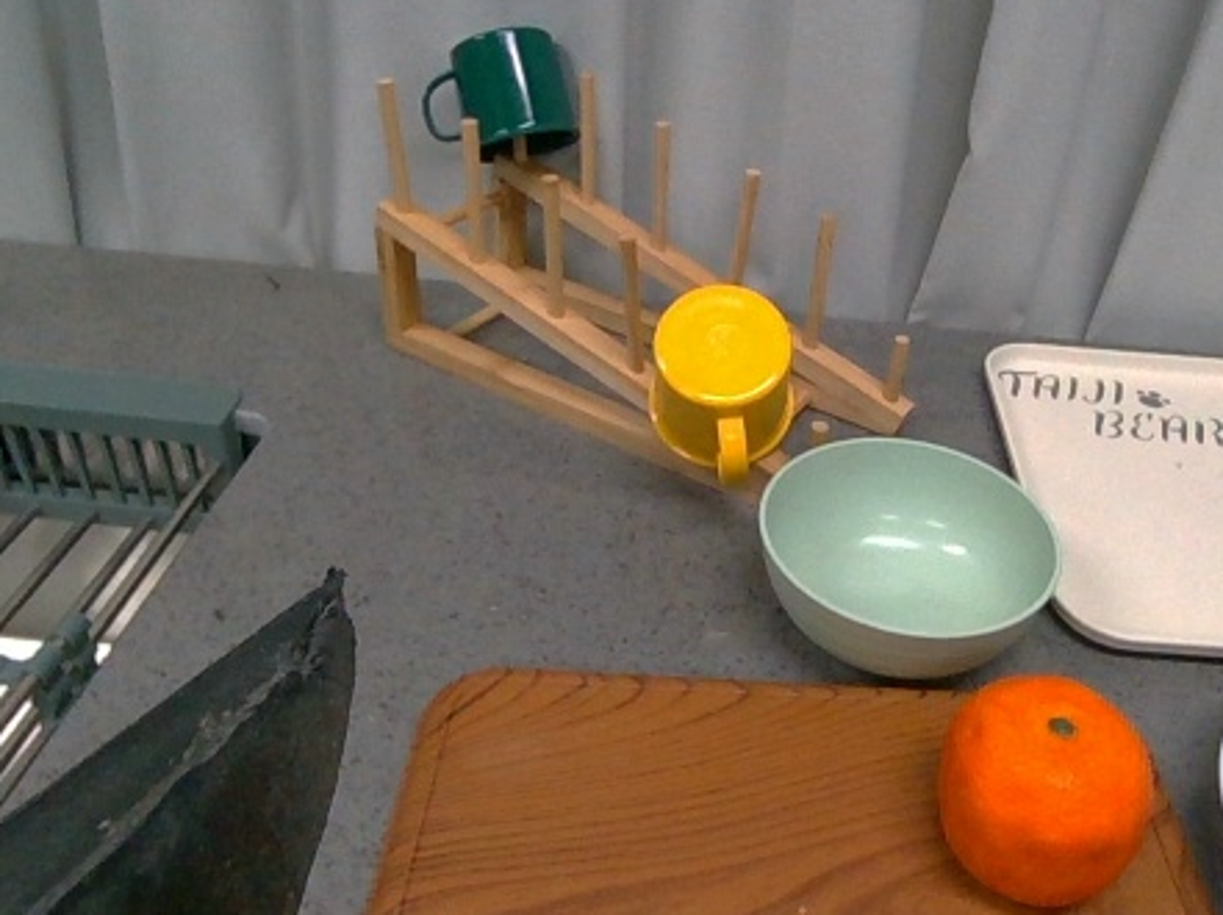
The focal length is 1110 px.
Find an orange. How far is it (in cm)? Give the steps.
Position in the image: (1044, 788)
Edges: (996, 891), (1089, 690)
Size in pixels = √((1089 - 996)² + (891 - 690)²) = 221 px
Physical size ≈ 7.7 cm
Distance from the camera = focal length · physical size / size in pixels = 1110 · 7.7 / 221 = 38.7 cm
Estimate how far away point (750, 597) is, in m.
0.538
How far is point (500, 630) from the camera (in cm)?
50.8
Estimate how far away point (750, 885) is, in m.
0.397
